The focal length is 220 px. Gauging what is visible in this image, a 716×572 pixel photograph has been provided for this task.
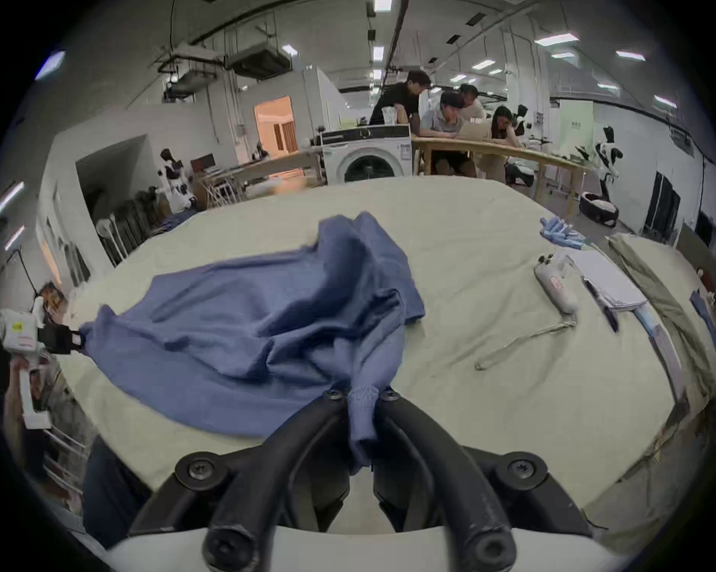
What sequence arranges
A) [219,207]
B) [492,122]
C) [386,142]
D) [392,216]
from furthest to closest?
[492,122] > [386,142] > [219,207] > [392,216]

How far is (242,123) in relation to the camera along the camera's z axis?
14.960 ft

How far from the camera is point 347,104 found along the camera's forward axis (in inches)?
231.47

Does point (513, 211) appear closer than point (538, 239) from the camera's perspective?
No

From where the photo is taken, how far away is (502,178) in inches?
70.10

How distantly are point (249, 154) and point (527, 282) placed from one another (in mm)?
7179

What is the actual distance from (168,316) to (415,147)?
1.579 meters

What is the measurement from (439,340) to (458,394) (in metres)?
0.070

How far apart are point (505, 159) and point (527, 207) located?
1.877m

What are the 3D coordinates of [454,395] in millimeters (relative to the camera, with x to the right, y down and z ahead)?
(95, 108, 184)

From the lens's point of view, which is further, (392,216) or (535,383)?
(392,216)

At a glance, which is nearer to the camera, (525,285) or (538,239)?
(525,285)

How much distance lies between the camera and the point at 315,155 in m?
1.389

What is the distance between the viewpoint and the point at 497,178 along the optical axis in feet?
5.854

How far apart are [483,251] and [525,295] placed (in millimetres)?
131

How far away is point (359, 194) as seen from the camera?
754 mm

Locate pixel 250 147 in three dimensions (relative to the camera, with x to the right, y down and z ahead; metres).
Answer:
(-3.184, -4.094, 5.097)

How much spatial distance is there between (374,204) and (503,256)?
1.354 feet

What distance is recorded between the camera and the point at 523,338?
0.215 meters

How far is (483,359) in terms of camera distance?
208 mm

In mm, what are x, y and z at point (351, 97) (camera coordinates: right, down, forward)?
(-242, -6546, 5690)

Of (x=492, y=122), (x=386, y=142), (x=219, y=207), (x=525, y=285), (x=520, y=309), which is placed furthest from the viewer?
(x=492, y=122)

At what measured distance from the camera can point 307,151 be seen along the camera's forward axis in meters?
1.327
